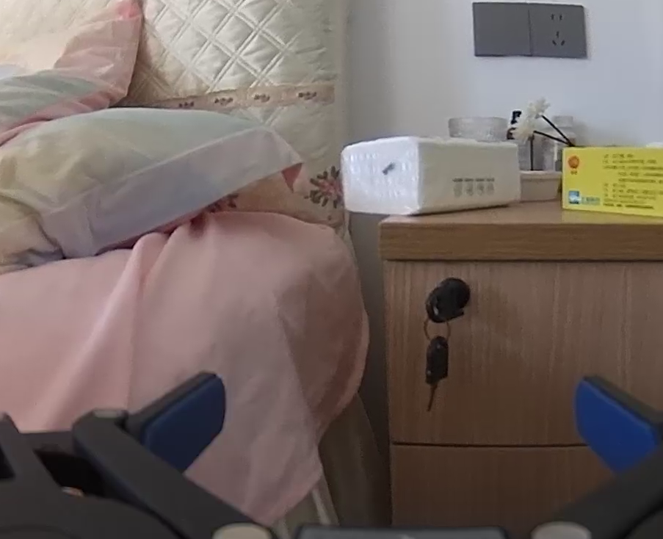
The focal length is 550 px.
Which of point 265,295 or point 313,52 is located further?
point 313,52

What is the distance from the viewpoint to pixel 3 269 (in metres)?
0.300

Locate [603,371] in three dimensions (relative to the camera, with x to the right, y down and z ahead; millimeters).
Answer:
(187, 74, 341)

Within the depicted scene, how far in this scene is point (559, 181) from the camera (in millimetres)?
534

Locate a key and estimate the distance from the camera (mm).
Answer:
[448, 298], 339 mm

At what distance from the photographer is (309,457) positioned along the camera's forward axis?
1.111 feet

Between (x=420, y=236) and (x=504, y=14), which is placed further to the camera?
(x=504, y=14)

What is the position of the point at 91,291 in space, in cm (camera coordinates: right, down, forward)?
(-13.1, 1.2, 27.4)

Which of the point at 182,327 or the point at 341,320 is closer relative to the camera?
the point at 182,327

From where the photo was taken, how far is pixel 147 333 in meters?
0.265

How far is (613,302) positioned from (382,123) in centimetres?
51.5

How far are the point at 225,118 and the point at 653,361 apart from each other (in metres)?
0.421

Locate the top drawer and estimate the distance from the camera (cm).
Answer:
(624, 344), 33.3 cm

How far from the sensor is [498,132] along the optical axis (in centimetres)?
62.5

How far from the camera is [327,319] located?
487 mm

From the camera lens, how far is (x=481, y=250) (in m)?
0.339

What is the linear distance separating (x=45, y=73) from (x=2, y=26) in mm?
422

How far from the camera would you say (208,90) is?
671 millimetres

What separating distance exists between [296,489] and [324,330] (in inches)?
7.29

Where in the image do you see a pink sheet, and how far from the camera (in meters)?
(117, 337), 0.240 meters
